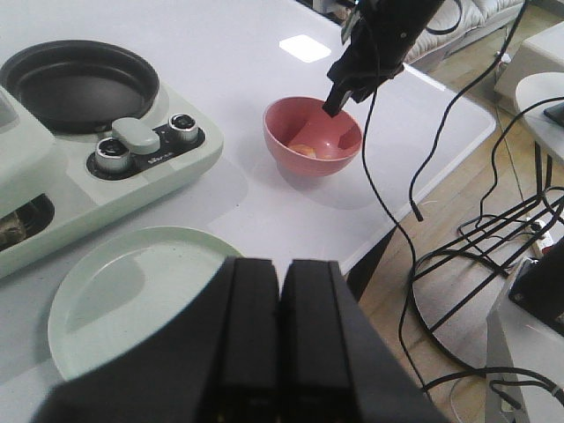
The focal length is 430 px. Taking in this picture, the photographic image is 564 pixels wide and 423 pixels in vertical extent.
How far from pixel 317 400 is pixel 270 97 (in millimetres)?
659

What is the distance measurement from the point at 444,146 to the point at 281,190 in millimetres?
314

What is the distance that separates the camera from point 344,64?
50.3cm

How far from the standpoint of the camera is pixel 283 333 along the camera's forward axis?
0.091 m

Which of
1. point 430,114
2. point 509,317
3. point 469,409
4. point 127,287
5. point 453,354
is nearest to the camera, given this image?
point 127,287

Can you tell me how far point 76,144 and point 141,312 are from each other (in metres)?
0.185

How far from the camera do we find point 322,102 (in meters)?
0.613

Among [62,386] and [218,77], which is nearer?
[62,386]

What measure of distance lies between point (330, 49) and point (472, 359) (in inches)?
42.39

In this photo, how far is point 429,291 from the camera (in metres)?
1.514

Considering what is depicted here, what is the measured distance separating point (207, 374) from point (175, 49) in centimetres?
74.4

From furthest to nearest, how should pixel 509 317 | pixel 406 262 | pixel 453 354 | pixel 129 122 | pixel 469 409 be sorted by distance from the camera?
pixel 406 262 > pixel 453 354 > pixel 469 409 > pixel 509 317 > pixel 129 122

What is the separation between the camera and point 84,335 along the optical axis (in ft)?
1.209

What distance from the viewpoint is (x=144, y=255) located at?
436 mm

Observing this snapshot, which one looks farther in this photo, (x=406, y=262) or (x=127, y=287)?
(x=406, y=262)

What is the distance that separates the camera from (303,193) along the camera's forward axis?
1.836ft

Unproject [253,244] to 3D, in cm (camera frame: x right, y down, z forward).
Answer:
(-3.3, 5.9, 48.4)

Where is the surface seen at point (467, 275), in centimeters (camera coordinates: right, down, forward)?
(67.9, 30.7, 159.9)

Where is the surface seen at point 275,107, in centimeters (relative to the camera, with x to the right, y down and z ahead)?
(-1.0, -11.3, 58.0)

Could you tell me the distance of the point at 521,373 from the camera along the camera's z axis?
16.61 inches

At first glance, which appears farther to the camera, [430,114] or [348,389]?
[430,114]

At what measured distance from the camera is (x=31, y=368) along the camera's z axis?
34.6 centimetres

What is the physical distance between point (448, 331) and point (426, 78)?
0.911 metres
